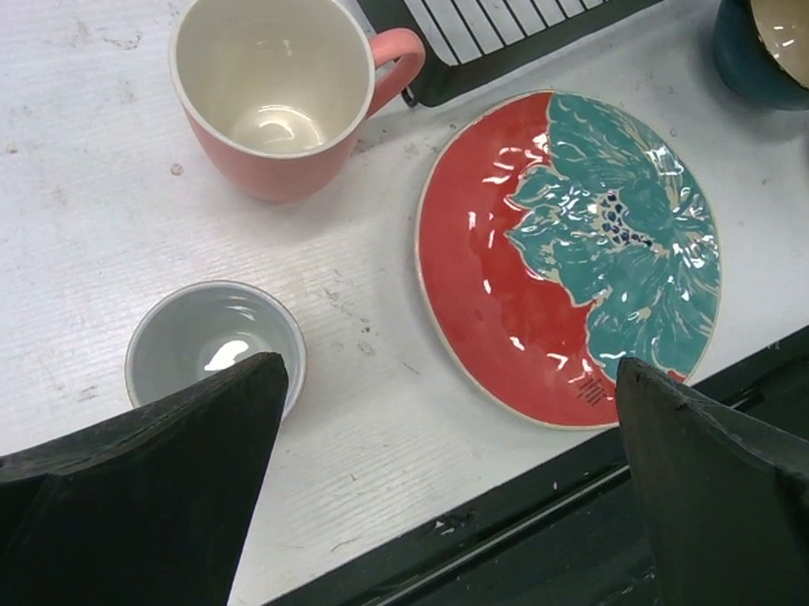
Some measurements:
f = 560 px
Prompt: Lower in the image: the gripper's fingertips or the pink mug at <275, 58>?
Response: the gripper's fingertips

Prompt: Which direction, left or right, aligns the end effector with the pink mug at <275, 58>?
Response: left

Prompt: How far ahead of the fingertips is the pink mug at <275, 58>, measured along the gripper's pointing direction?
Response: about 18.7 cm

